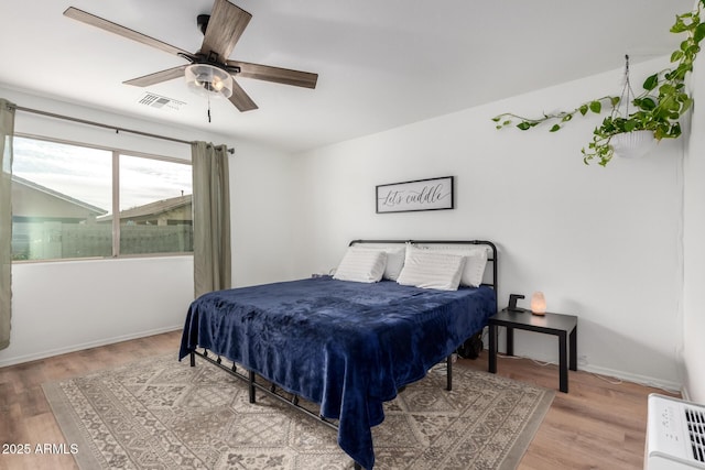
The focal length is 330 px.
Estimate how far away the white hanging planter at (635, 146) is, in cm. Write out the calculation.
Edges: (611, 148), (655, 141)
Actual span ≈ 31.5 cm
Apparent span = √((655 − 611)² + (148 − 141)²) = 45 px
Distance from the camera = focal length × actual span ÷ apparent span = 330 × 31.5 ÷ 45 = 231.0 cm
